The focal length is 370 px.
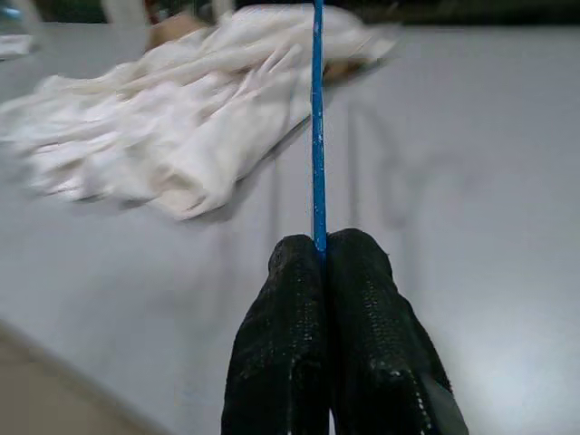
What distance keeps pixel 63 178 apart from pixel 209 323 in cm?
21.2

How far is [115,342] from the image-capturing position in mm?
203

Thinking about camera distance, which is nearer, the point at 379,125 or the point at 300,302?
the point at 300,302

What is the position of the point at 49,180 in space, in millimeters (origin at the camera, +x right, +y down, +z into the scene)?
(-211, -29, 319)

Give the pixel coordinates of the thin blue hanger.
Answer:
(317, 119)

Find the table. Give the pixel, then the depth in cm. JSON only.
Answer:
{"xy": [470, 180], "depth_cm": 28.9}

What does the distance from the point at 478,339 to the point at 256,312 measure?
0.531 ft

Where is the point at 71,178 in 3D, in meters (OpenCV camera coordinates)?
(-0.192, -0.030, 0.320)

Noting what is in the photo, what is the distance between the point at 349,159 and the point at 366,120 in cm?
8.5

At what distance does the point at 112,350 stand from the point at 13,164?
288mm

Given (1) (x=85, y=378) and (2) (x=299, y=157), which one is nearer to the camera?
(1) (x=85, y=378)

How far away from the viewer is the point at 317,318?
0.206ft

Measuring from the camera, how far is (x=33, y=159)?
33.6cm

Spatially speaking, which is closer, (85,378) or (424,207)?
(85,378)

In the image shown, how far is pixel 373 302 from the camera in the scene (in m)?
0.065

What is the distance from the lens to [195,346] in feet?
0.641

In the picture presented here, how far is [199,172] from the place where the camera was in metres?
0.282

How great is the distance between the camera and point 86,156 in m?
0.328

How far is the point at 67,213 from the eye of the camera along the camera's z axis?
300 mm
